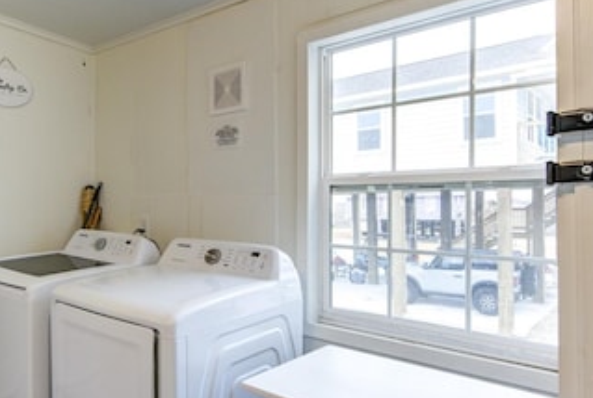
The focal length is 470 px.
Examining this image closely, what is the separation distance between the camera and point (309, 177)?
6.77ft

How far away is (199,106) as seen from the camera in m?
2.42

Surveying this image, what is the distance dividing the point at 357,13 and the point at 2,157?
2.01 m

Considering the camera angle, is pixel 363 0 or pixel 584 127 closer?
pixel 584 127

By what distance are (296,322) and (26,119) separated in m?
1.95

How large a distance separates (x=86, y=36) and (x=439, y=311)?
2452 mm

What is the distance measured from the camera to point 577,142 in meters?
0.89

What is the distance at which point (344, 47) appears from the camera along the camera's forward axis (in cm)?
209

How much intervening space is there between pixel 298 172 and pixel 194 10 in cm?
109

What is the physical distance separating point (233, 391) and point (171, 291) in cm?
39

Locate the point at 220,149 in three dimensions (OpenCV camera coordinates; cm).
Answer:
(-41, -25, 235)

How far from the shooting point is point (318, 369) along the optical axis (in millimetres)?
1495

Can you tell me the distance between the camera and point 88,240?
245cm

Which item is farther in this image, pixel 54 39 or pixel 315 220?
pixel 54 39

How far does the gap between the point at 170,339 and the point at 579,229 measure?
1.01m

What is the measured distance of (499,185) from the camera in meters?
1.77

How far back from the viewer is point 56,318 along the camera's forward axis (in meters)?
1.59

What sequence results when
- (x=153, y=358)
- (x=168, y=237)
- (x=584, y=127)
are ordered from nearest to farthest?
(x=584, y=127), (x=153, y=358), (x=168, y=237)

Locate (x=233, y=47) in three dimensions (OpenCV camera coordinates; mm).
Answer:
(-333, -748, 2309)

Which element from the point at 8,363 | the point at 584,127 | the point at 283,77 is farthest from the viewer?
the point at 283,77

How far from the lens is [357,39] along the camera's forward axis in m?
2.03

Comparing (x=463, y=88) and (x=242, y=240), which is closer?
(x=463, y=88)

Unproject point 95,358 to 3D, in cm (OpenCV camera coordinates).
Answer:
(-68, 54, 147)
